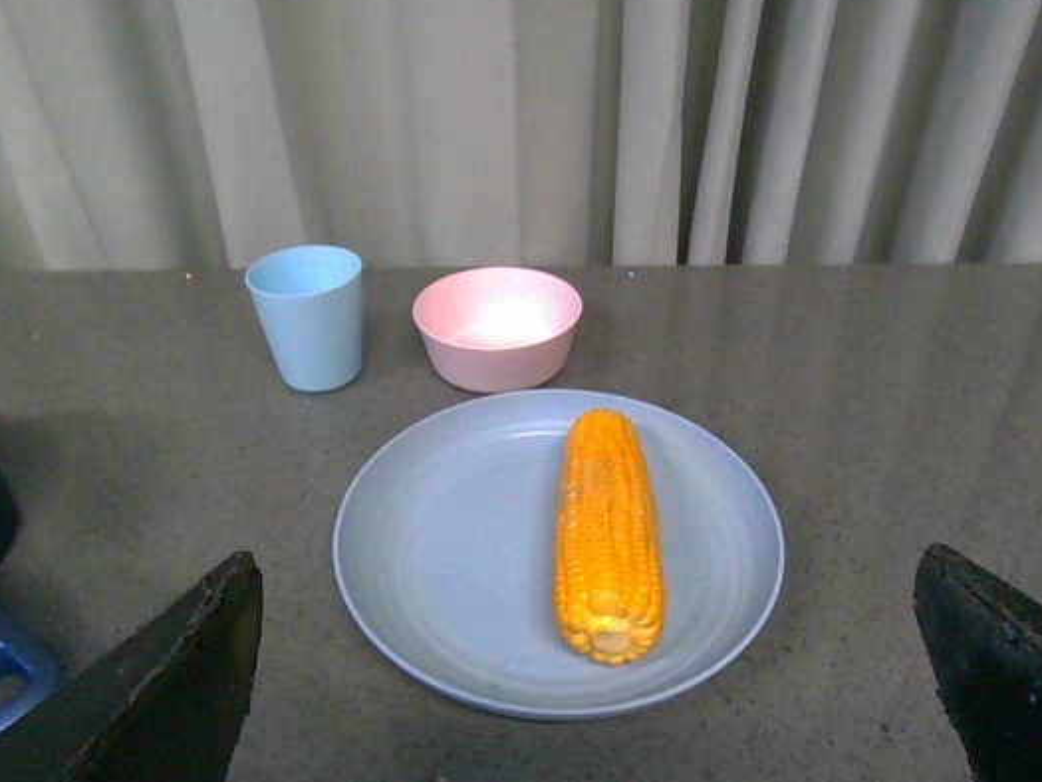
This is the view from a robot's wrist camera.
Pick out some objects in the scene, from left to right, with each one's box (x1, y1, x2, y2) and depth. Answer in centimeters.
- light blue cup: [246, 244, 363, 393], 49.7 cm
- light blue plate: [333, 389, 784, 720], 41.9 cm
- pink bowl: [413, 266, 582, 393], 60.2 cm
- yellow corn cob: [554, 409, 667, 665], 33.6 cm

